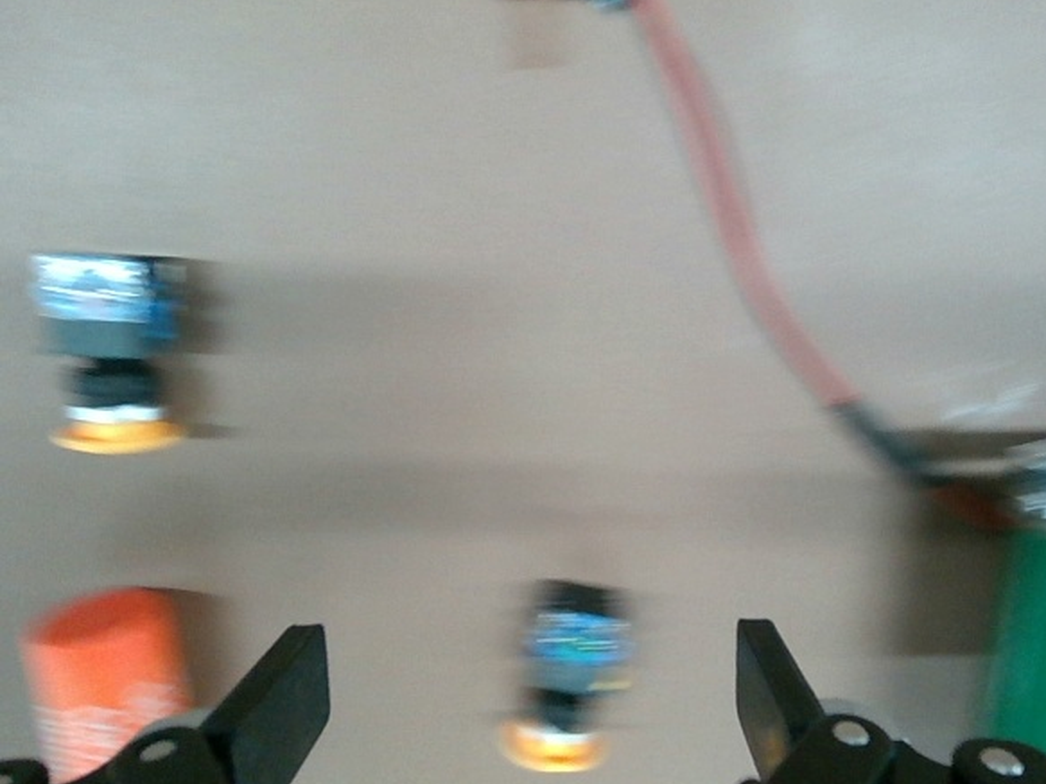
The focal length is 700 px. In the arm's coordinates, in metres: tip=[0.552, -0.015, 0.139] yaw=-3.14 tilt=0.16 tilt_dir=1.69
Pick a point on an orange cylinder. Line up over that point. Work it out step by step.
Orange cylinder: pixel (104, 671)
Spot straight below the gripper: (549, 435)
Error right in the image ≈ -0.187 m
Error up in the image ≈ -0.086 m
Image right, in the arm's axes = (cos(yaw), sin(yaw)) = (cos(-3.14), sin(-3.14)) = (-1.000, -0.002)
Image up, in the arm's axes = (-sin(yaw), cos(yaw)) = (0.002, -1.000)
Move = error right · image right + error up · image up = -0.187 · (-1.000, -0.002) + (-0.086) · (0.002, -1.000) = (0.187, 0.086) m
New position = tip + move = (0.552, -0.015) + (0.187, 0.086) = (0.739, 0.071) m
Distance to move = √(0.187² + 0.086²) = 0.206 m
Already lined up (within 0.02 m)? 0.206 ≥ 0.02, so no
